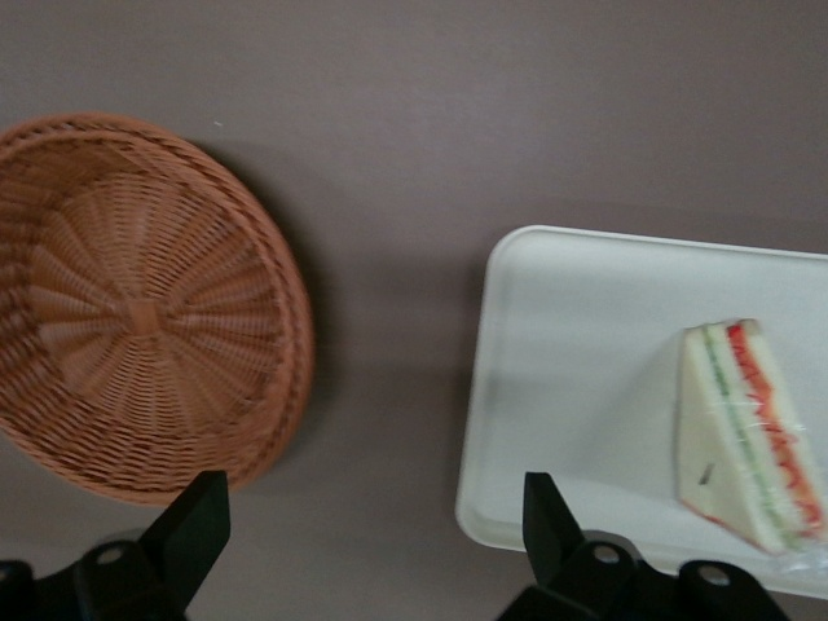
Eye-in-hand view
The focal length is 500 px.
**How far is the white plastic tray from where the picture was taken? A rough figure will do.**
I'd estimate 38 cm.

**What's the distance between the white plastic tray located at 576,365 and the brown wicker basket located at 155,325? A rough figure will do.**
Around 33 cm, point to point.

